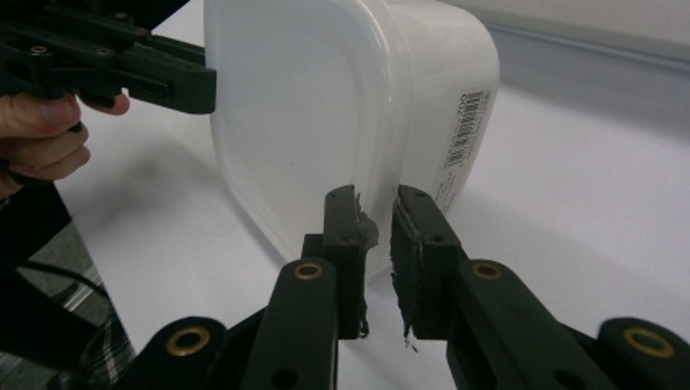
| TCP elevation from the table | 73mm |
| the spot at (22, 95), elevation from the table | 109mm |
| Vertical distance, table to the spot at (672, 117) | 0mm |
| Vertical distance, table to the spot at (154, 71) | 96mm |
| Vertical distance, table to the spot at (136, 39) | 96mm |
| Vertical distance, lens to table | 170mm |
